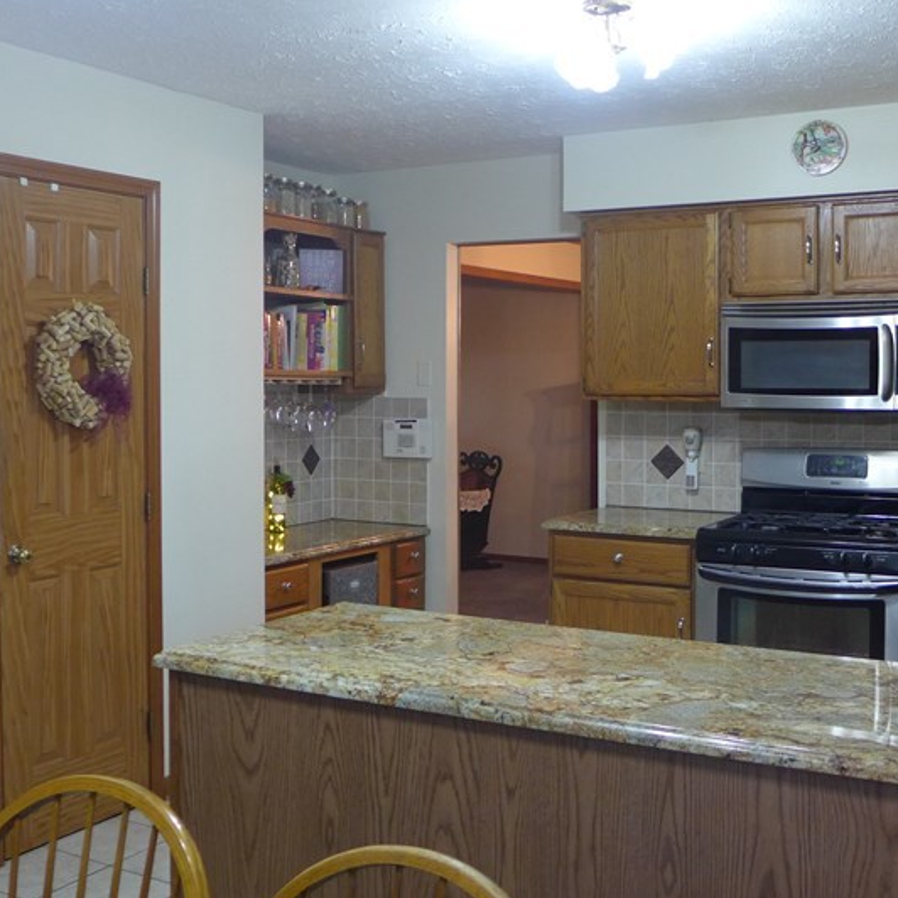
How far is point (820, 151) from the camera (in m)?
4.37
